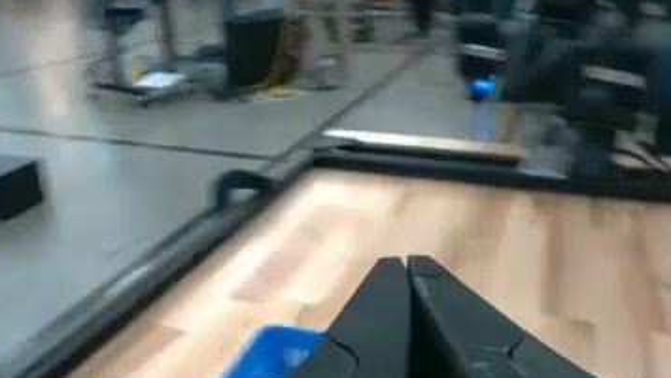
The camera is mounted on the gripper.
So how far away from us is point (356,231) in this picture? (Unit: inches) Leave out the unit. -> 26.1
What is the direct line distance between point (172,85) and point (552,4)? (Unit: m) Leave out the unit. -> 4.135
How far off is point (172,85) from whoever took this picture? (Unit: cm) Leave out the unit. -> 440.2
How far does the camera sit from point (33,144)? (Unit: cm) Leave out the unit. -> 360.9
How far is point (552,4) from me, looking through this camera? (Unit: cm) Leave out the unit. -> 53.9
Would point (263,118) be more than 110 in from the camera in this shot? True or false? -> true
